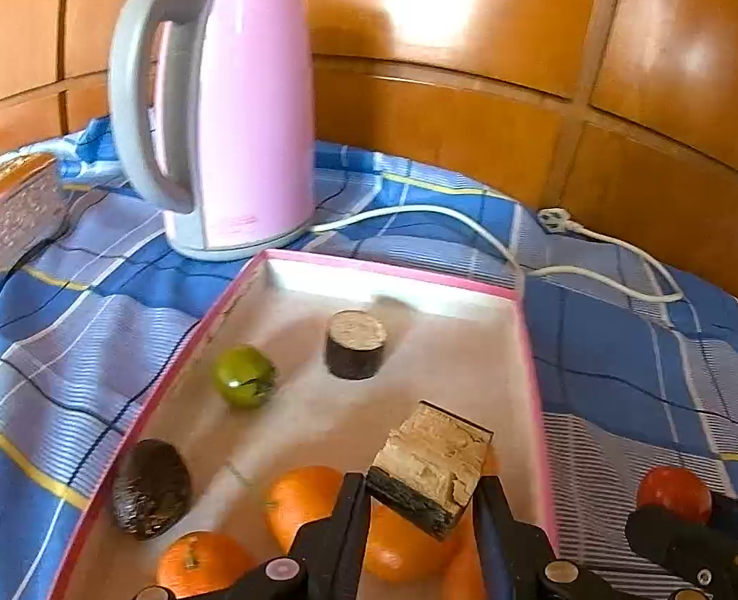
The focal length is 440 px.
<question>Check whether the distance from the camera to the surface at x=274, y=357 is below 10 cm.</question>
<answer>No.</answer>
<question>What is the distance between the camera and the surface at x=283, y=442? Reply in plain English.</question>
<answer>I'd estimate 20.7 cm.</answer>
<question>Find the real distance, not the image one, between the surface at x=417, y=376 and the surface at x=170, y=559. Reply in plain English.</question>
<answer>Somewhere around 17.3 cm.</answer>
<question>Of the two, the surface at x=72, y=513 and the surface at x=170, y=559, which one is farther back? Reply in plain English.</question>
<answer>The more distant is the surface at x=72, y=513.</answer>
